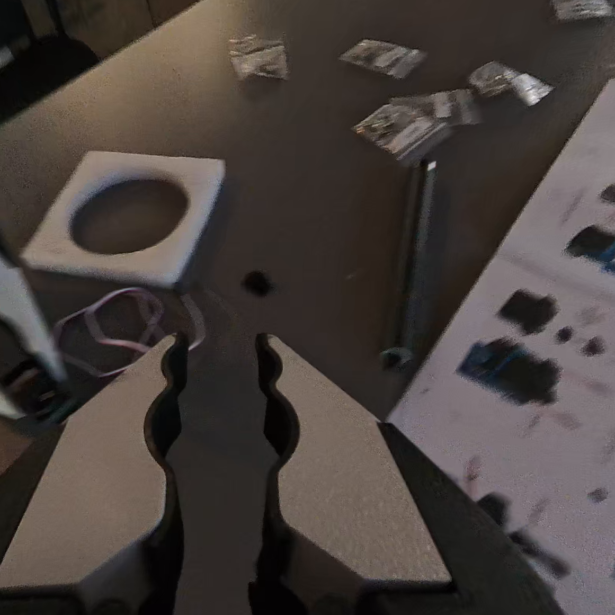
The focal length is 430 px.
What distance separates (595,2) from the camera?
0.470 meters

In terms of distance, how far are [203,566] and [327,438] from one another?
0.474 feet

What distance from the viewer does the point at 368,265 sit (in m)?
0.294

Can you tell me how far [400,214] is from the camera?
1.055 feet

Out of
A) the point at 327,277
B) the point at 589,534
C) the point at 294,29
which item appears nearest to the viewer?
the point at 589,534

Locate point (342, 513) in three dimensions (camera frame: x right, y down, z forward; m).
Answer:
(0.006, 0.036, 0.072)

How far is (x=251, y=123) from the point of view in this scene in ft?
1.271

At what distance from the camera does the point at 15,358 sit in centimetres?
24.3

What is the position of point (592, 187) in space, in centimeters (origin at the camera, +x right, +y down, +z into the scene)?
(17.1, -6.8, 32.0)

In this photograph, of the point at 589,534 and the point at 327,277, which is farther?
the point at 327,277

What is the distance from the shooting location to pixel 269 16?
1.616ft

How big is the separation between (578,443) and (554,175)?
0.182m

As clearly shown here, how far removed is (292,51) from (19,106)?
1658 mm

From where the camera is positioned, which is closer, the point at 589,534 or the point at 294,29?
the point at 589,534

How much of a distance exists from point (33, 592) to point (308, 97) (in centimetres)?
41.7

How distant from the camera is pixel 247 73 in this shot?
16.96 inches

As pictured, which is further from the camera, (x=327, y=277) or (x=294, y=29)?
(x=294, y=29)

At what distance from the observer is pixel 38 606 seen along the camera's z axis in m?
0.048

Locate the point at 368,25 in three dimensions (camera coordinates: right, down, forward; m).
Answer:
(0.048, -0.257, 0.469)

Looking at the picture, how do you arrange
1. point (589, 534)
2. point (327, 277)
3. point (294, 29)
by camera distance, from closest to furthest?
point (589, 534)
point (327, 277)
point (294, 29)

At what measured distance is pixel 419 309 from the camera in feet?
0.901

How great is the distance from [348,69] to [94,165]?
0.786ft

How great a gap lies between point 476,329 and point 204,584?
20.1cm
